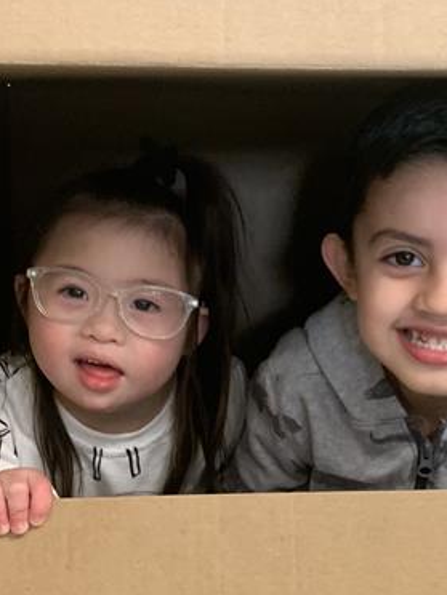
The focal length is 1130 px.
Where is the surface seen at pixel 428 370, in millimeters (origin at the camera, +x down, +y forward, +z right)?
(51, 782, 143)

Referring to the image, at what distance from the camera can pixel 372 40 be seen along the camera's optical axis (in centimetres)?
57

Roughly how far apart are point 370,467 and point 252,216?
1.09 ft

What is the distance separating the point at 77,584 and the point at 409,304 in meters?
0.30

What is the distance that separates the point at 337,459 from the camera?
2.89 feet

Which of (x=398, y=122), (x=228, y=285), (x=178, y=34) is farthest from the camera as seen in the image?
(x=228, y=285)

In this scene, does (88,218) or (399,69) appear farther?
(88,218)

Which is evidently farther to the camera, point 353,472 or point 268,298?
point 268,298

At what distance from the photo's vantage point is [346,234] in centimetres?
88

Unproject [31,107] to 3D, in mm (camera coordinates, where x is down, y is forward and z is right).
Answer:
(-182, 1114, -185)

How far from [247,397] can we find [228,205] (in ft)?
0.62

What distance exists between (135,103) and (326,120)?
18cm

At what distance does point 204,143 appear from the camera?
1.11 m

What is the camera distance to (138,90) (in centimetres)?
107

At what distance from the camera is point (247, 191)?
3.67 ft

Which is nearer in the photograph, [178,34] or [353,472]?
[178,34]

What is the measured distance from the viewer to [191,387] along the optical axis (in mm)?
965

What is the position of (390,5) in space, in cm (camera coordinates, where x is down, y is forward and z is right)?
(-15, 58, 8)

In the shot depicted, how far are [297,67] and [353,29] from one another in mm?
34

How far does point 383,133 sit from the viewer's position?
0.83 m

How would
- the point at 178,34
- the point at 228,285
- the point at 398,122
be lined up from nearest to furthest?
1. the point at 178,34
2. the point at 398,122
3. the point at 228,285

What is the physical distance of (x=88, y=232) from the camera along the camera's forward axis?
2.93 ft

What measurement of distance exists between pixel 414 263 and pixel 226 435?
26 centimetres
